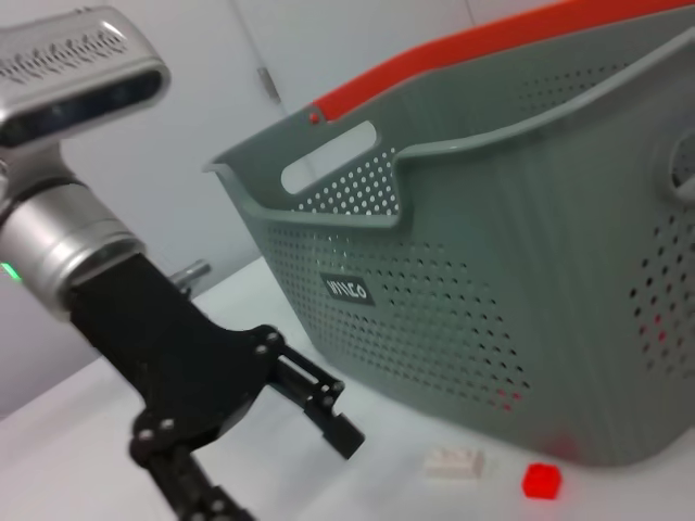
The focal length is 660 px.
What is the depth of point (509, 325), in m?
0.321
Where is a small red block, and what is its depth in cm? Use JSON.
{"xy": [541, 483], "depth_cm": 34.7}
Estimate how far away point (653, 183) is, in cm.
28.2
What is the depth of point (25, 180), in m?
0.327
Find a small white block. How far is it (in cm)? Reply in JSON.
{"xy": [447, 464], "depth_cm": 40.0}
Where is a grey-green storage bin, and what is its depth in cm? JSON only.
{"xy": [503, 288], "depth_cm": 30.9}
